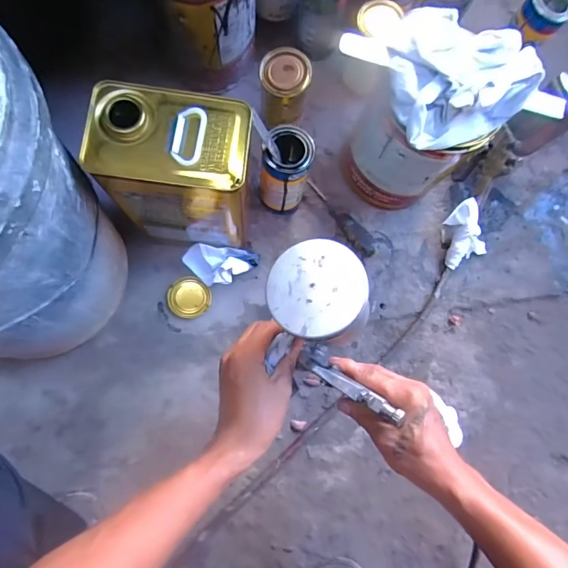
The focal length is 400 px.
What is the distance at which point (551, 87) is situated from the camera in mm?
607

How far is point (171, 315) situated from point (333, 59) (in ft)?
1.605

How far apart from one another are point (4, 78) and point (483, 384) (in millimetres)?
724

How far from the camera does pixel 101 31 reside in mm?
711

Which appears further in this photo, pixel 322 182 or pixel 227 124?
pixel 322 182

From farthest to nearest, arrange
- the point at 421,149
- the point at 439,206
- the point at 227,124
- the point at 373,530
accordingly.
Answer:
the point at 439,206
the point at 373,530
the point at 421,149
the point at 227,124

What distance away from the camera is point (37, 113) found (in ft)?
1.032

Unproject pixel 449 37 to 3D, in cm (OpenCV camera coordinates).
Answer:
(19.3, -28.7, 47.6)

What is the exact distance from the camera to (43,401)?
0.585 metres

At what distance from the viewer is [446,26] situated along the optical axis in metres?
0.485

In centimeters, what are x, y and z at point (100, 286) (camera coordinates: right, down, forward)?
(-24.5, 0.4, 53.4)

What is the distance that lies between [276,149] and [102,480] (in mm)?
540

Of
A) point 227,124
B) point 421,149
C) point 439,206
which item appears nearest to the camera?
point 227,124

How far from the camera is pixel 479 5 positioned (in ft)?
2.512

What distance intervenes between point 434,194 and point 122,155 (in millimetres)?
517

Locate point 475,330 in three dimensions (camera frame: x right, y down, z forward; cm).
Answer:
(32.2, 7.8, 67.2)

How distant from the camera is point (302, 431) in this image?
2.058 ft

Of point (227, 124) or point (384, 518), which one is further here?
point (384, 518)

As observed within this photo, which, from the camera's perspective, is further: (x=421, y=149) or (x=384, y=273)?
(x=384, y=273)

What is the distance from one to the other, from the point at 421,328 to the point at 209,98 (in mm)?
468

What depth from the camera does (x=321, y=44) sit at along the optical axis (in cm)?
65.6

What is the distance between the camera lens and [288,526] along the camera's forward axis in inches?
23.97

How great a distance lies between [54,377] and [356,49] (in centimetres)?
60.9
